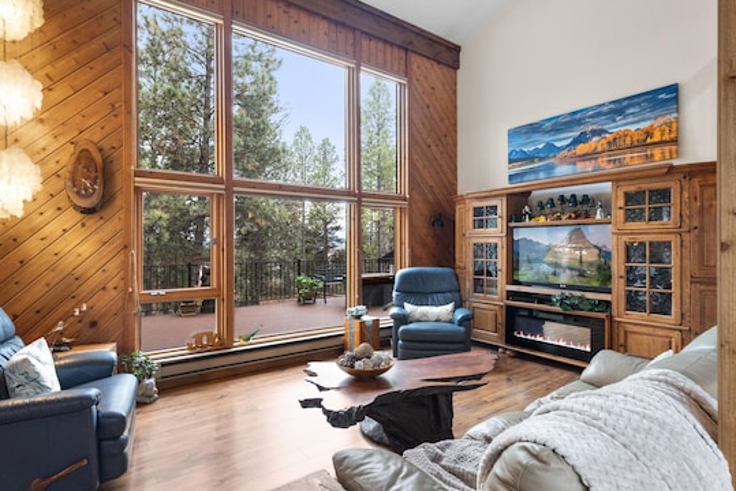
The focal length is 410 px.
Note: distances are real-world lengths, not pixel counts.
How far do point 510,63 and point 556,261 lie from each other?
285 cm

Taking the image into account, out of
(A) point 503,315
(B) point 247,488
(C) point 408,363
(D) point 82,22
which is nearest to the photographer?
(B) point 247,488

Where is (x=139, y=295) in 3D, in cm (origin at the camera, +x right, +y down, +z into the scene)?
(-217, 48, 383)

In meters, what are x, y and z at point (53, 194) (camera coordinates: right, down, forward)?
(-2.69, -0.44, 3.44)

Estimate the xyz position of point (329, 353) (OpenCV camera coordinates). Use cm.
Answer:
(-47, 134, 501)

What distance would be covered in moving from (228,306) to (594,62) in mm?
5008

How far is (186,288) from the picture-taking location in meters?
4.14

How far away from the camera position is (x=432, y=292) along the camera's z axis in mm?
5130

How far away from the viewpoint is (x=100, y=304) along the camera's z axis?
11.9 feet

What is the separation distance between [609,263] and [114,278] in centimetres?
494

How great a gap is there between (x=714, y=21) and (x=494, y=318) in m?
3.70

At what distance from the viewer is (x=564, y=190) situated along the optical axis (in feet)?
16.5

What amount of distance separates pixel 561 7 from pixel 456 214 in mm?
2835

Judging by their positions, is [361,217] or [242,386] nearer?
[242,386]

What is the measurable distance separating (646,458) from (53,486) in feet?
8.64

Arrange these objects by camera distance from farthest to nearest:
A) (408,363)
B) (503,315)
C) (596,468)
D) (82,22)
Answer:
(503,315)
(82,22)
(408,363)
(596,468)

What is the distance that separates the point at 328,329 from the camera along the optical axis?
5154 millimetres

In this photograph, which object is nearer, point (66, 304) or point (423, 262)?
point (66, 304)

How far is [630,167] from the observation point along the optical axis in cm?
450

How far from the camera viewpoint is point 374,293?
5.79 m

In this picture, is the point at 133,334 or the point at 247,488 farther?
the point at 133,334

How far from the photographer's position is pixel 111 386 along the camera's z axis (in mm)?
2553

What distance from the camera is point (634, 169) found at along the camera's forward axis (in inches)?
161
